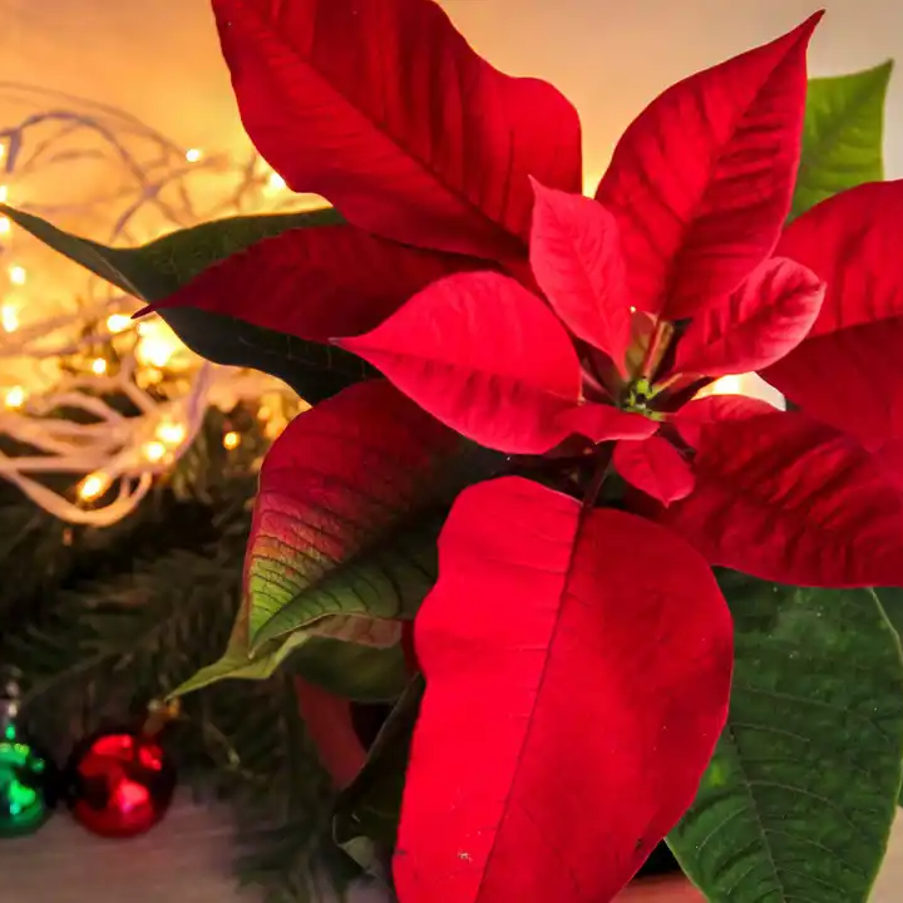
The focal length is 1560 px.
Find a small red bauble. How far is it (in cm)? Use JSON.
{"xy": [121, 783], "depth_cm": 47.1}
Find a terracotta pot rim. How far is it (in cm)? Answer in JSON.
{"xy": [351, 758], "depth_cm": 44.4}
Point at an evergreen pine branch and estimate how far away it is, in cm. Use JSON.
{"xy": [15, 617], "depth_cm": 50.9}
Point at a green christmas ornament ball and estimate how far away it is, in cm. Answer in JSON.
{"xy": [6, 788], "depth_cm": 46.5}
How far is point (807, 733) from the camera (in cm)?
37.0
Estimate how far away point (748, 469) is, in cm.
34.7
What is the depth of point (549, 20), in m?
0.525
